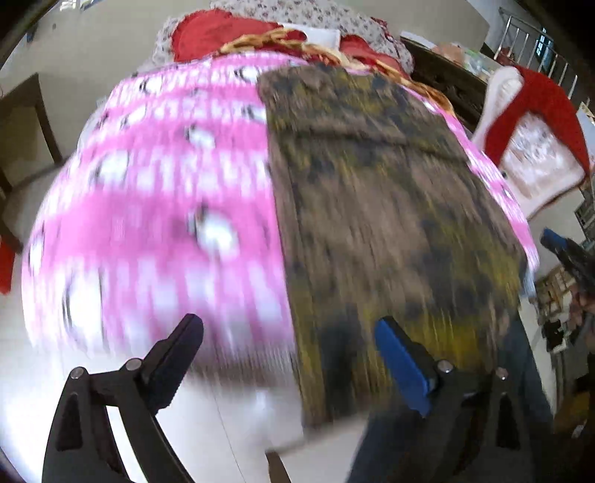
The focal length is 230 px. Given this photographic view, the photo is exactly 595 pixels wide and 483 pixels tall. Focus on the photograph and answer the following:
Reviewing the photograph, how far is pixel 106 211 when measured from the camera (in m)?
0.137

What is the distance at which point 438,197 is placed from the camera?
247mm

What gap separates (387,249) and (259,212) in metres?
0.117

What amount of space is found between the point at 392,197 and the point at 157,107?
0.328m

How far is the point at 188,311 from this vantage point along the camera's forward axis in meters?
0.124

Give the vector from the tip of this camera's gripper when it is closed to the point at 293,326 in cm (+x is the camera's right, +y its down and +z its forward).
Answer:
(0.4, 1.1, 1.0)

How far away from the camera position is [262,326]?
13.5 cm

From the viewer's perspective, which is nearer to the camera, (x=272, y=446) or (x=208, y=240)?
(x=272, y=446)

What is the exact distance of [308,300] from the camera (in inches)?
5.96

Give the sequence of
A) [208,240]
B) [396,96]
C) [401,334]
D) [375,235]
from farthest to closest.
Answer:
[396,96]
[375,235]
[208,240]
[401,334]

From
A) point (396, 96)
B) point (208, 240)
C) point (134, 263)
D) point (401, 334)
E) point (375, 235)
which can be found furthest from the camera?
point (396, 96)

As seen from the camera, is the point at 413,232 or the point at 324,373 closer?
the point at 324,373

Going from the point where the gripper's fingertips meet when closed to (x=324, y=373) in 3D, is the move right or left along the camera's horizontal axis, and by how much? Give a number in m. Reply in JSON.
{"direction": "right", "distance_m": 0.024}

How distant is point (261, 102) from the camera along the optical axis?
0.985ft

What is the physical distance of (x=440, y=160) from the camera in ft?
1.016

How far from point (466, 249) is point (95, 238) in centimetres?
35.8

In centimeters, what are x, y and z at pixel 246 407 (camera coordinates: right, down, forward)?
(-2.5, 9.2, 11.3)

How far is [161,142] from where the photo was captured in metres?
0.201

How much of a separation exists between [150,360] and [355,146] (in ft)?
1.012

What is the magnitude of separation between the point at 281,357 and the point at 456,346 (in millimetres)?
158

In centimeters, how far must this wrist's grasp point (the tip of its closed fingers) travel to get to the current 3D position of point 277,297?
2.0

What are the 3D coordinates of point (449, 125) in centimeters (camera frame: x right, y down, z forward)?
(42.4, -33.9, 41.2)

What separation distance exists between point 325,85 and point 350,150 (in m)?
0.196

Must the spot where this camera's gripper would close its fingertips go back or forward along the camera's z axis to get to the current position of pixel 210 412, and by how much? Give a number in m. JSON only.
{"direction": "back", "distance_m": 0.024}

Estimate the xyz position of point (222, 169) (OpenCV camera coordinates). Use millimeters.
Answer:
(-64, -83, 205)

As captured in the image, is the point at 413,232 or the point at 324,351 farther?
the point at 413,232

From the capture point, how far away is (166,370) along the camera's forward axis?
0.069 m
